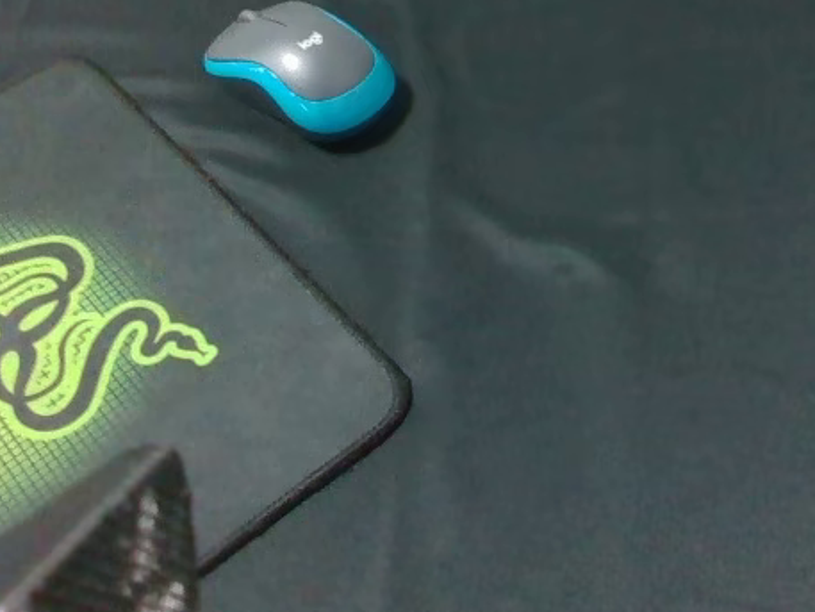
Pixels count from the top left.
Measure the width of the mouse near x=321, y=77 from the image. 0.051 m.
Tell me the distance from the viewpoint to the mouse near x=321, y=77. 0.464 m.
